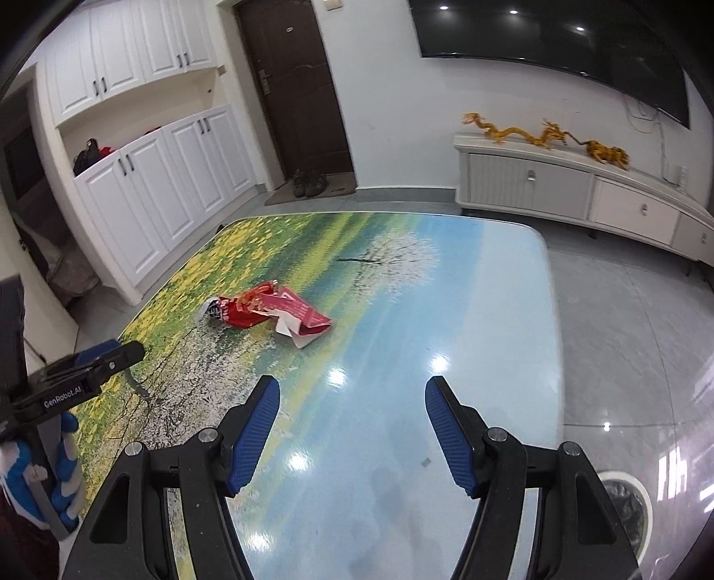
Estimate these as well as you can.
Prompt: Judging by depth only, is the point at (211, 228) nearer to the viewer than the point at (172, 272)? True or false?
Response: false

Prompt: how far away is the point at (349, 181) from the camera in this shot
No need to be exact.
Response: 191 cm

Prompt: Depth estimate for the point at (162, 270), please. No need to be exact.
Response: 153 cm

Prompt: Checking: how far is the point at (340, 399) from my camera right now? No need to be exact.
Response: 21 cm

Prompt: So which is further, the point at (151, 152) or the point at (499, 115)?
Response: the point at (151, 152)

